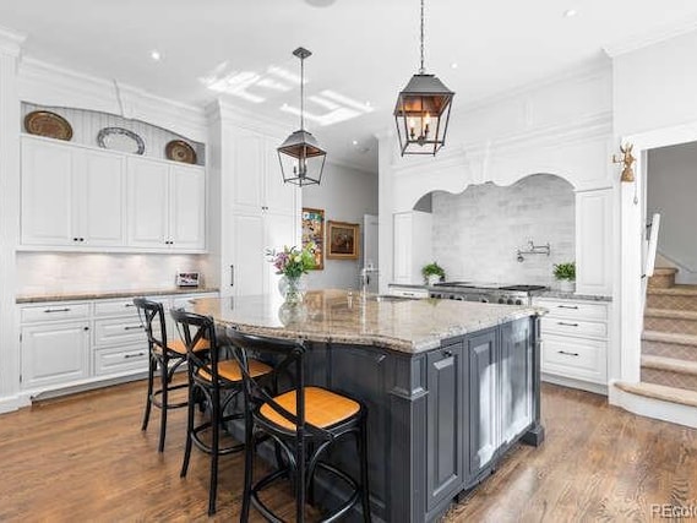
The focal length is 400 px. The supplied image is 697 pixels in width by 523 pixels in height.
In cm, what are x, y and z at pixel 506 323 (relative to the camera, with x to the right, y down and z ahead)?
(96, 38, 244)

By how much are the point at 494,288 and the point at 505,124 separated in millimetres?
1881

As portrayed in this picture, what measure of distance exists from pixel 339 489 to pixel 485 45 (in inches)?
142

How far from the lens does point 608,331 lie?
372 cm

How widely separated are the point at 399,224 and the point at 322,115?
1801 mm

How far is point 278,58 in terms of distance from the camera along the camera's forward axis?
148 inches

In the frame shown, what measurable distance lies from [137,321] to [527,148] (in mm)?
4611

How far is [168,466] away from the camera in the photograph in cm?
251

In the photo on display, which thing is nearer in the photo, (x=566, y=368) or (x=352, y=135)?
(x=566, y=368)

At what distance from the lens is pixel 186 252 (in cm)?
491

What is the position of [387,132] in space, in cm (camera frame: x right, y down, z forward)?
(55, -180, 566)

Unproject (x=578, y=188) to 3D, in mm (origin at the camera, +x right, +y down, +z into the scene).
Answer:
(2312, -737, 4037)

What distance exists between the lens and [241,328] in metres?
2.07

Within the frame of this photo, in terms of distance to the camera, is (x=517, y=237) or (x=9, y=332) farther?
(x=517, y=237)

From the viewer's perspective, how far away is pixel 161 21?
3.21 metres

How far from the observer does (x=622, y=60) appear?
139 inches

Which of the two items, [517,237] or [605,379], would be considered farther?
[517,237]

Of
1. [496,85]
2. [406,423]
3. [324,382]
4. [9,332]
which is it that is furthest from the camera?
[496,85]

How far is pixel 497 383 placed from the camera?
7.71 feet

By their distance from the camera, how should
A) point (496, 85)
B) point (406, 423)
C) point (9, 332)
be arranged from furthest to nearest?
point (496, 85)
point (9, 332)
point (406, 423)

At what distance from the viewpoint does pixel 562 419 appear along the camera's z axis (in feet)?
10.6

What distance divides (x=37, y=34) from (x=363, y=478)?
4261 mm

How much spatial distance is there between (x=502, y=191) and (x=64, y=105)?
5.02 metres
